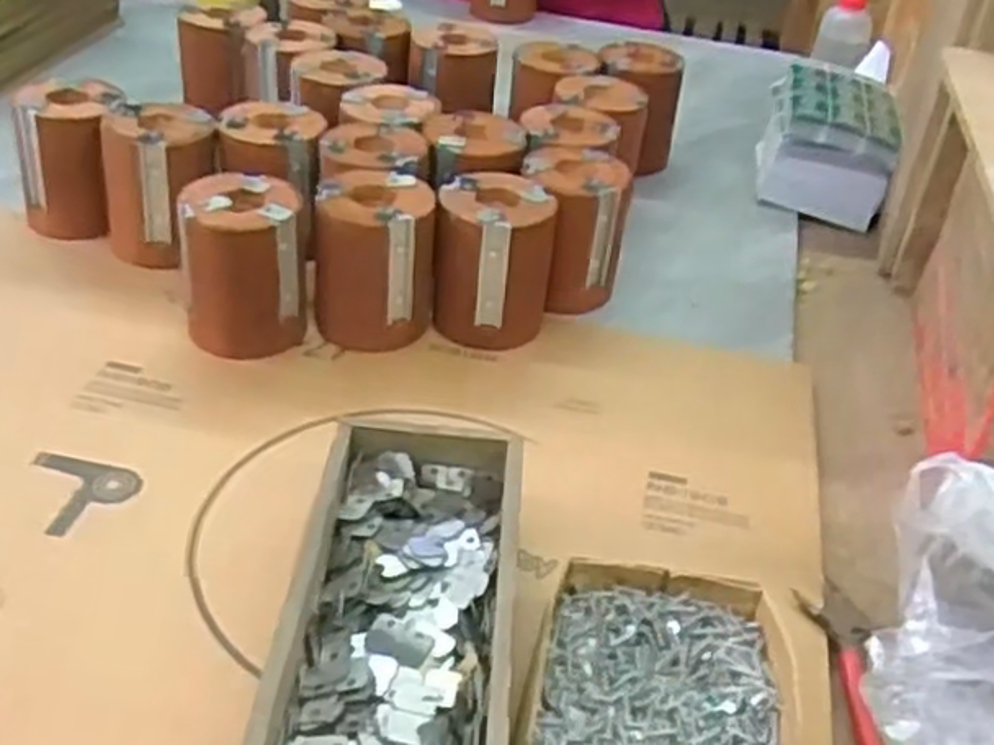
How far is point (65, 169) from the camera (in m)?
0.75
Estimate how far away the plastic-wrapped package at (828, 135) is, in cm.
97.8
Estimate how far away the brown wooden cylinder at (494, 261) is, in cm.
73.0
